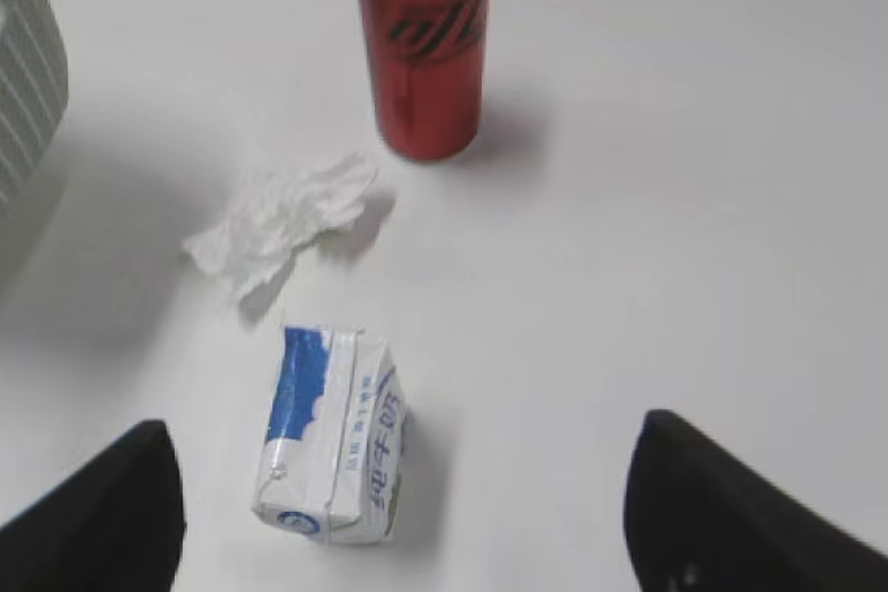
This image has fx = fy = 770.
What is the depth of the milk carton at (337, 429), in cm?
25.3
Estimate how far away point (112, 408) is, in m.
0.36
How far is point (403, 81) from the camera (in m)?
0.34
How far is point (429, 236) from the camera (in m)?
0.39
